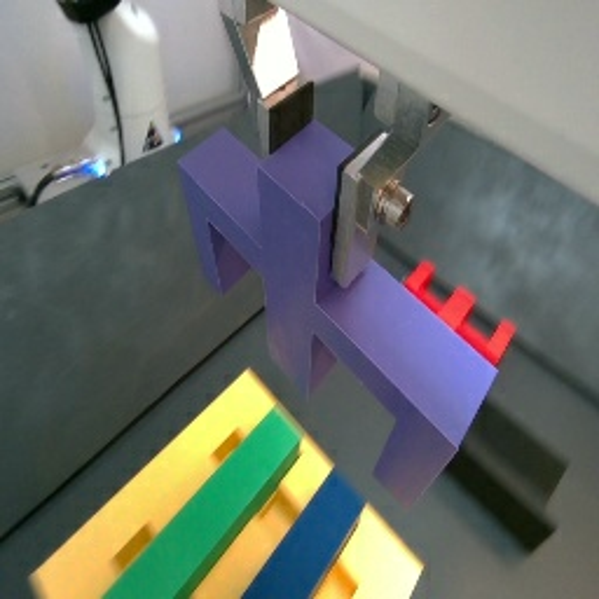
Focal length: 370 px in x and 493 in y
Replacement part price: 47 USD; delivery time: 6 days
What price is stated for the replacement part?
47 USD
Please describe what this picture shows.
A robotic gripper holds a purple pronged block above a dark surface, on which a yellow board with green and blue bars and a red pronged piece can be seen.
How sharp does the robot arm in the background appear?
Somewhat blurred
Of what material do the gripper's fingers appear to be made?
Metal
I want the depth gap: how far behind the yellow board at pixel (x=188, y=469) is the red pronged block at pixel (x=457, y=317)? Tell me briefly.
by 18.8 cm
